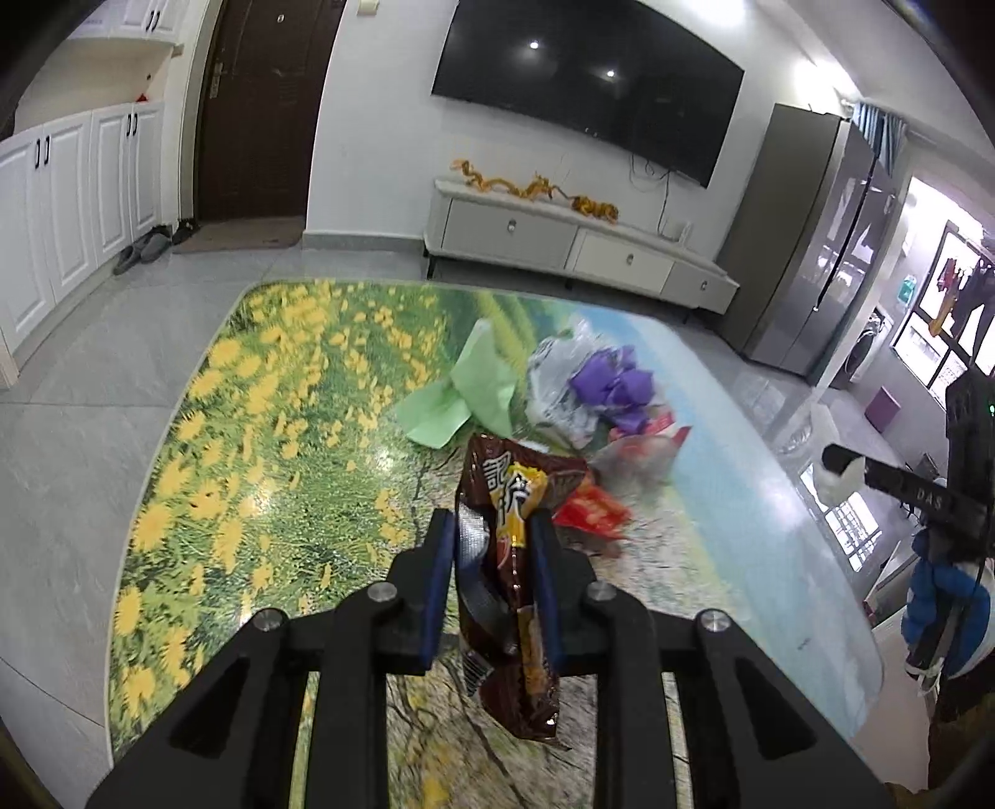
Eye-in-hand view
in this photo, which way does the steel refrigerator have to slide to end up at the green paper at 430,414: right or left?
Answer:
left
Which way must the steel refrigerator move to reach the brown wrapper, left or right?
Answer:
left
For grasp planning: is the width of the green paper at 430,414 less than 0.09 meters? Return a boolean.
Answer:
True
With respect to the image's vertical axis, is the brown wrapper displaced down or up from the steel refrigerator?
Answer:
down
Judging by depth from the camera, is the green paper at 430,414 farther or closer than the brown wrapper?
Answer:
farther
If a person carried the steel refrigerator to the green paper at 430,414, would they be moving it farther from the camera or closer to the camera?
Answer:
closer
